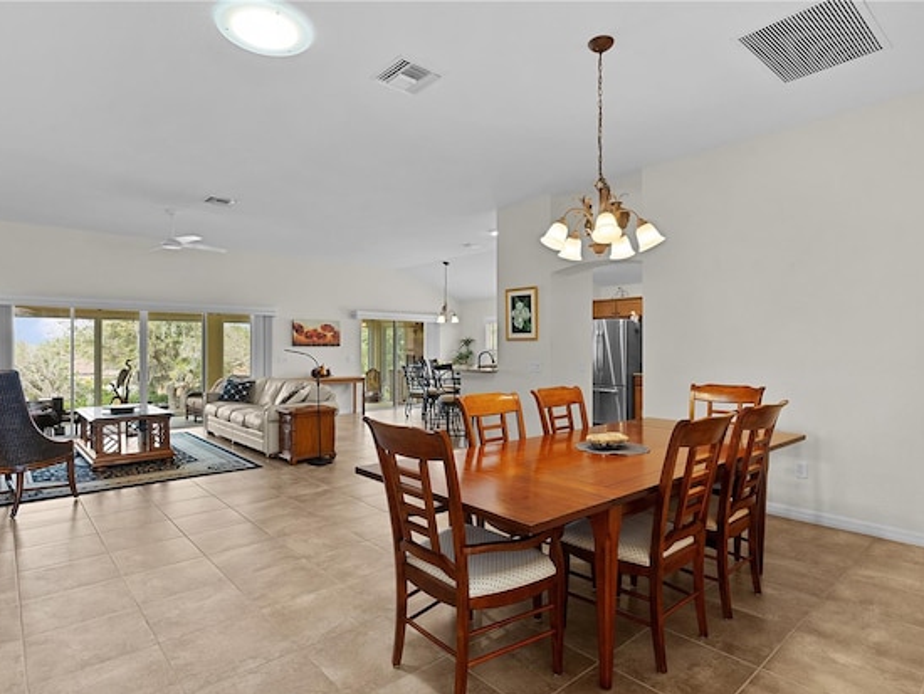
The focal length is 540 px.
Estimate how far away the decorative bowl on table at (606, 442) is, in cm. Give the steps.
Edges: (586, 442), (627, 440)
True size ≈ 20.0 cm
Apparent size = √((627 − 586)² + (442 − 440)²) = 41 px
Depth = focal length × true size / apparent size = 540 × 20.0 / 41 = 263.4 cm
